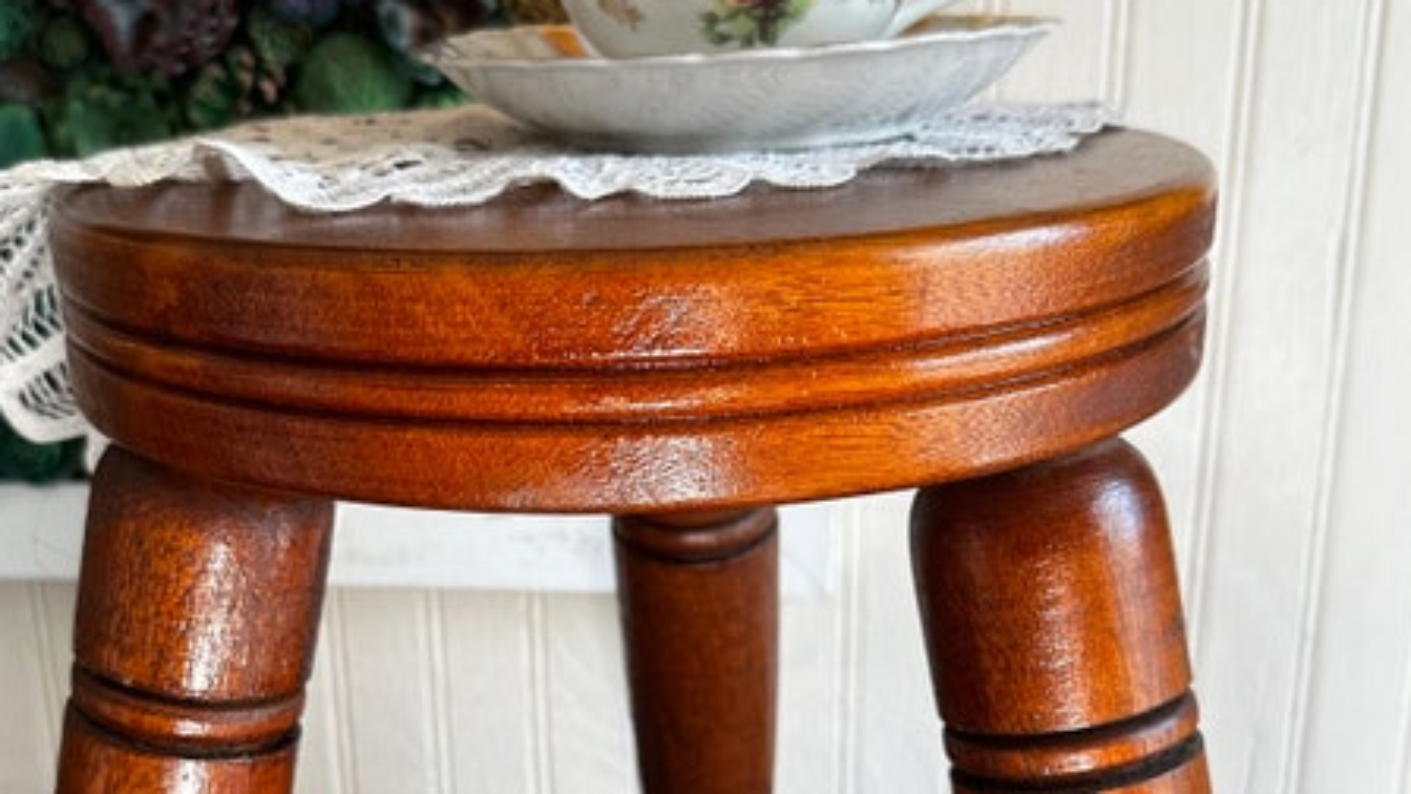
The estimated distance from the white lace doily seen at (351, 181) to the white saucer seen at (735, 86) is 3.3 inches.
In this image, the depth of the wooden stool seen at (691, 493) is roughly 22.2 inches.
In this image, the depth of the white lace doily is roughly 24.6 inches.
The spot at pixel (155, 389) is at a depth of 23.4 inches.
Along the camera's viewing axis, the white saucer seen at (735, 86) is 24.2 inches out.
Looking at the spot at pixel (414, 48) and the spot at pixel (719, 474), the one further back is the spot at pixel (414, 48).
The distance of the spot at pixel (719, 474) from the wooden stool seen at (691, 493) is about 0.3 inches.
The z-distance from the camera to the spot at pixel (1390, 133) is 34.2 inches.
